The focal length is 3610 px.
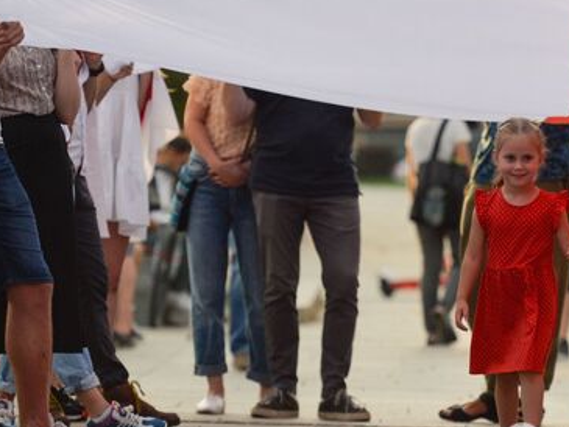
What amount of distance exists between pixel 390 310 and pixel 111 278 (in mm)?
15430

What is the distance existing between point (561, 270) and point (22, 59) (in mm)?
3528

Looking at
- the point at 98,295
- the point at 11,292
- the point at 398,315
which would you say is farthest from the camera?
the point at 398,315

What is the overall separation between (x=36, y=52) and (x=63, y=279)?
2.86 ft

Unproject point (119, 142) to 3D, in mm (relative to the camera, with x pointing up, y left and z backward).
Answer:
(349, 813, -17761)

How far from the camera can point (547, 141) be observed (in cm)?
1631

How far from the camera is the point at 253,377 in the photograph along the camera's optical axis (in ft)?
57.4

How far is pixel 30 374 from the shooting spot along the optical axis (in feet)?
40.9

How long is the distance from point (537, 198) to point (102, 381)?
2.29m

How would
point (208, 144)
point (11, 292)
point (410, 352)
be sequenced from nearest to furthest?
point (11, 292)
point (208, 144)
point (410, 352)

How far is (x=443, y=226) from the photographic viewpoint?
26.5 meters

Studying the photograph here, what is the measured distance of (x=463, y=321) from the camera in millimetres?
13412

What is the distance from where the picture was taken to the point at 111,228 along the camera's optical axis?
17704 mm

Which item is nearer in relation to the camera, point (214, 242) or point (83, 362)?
point (83, 362)

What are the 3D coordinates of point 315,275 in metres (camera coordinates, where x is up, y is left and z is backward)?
(-0.67, -0.34, -39.39)

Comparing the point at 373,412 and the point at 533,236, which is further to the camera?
the point at 373,412

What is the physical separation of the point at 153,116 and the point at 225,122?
1242 millimetres

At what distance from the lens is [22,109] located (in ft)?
43.8

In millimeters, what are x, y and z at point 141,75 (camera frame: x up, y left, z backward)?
(693, 720, -18130)

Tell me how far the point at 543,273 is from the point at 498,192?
16.7 inches

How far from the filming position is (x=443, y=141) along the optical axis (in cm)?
2637

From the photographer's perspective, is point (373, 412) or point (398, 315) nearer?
point (373, 412)

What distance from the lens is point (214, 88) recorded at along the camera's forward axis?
696 inches
